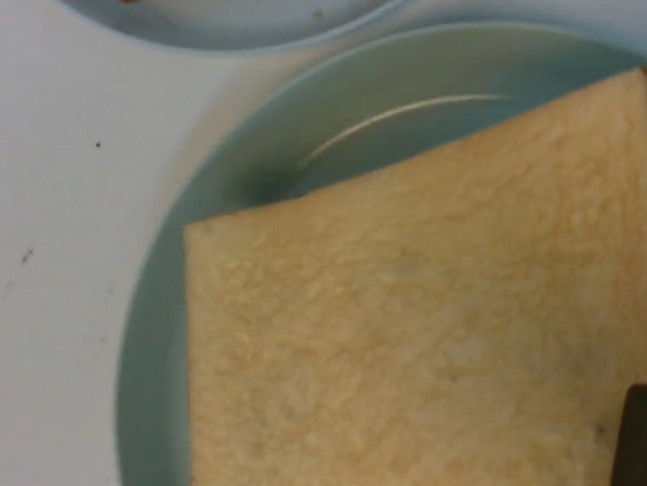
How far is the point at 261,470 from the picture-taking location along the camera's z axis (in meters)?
0.170

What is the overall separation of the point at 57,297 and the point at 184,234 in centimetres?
6.3

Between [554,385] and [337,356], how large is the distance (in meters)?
0.049

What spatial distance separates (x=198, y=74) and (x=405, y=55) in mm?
66

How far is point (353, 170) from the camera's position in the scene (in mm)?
205

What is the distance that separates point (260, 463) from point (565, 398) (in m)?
0.072

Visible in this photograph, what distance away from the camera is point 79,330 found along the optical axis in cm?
23.2

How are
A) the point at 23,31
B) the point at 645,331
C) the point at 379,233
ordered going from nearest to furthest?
the point at 645,331 < the point at 379,233 < the point at 23,31

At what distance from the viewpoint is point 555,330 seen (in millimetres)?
135

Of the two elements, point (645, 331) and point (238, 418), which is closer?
point (645, 331)

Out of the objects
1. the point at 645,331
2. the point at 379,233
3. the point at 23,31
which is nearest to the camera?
the point at 645,331

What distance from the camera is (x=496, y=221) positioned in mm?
147

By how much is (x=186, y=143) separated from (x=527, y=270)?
12.0 cm

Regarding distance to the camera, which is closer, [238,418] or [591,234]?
[591,234]

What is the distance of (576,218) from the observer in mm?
136

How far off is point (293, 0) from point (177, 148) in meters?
0.054

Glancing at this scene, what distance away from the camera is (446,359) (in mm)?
149

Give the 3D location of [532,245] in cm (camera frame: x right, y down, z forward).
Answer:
(3.9, 0.0, 14.1)

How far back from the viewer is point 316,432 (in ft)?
0.538

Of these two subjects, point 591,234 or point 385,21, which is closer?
point 591,234

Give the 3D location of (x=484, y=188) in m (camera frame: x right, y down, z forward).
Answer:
(0.032, -0.011, 0.150)

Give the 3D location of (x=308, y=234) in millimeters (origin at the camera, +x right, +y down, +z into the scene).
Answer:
(-3, -2, 174)

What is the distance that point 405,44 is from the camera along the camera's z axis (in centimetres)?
19.1
